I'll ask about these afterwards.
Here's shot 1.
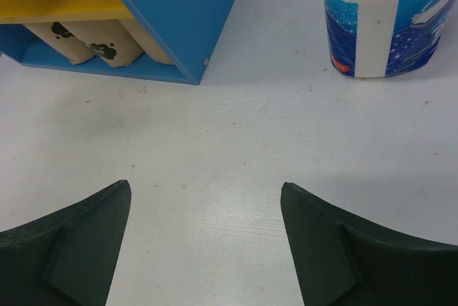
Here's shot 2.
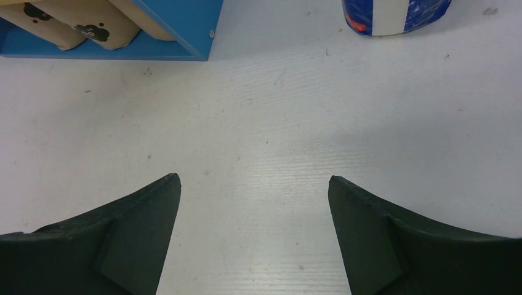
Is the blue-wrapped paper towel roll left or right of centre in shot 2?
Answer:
Right.
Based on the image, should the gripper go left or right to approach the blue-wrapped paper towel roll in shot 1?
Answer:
Right.
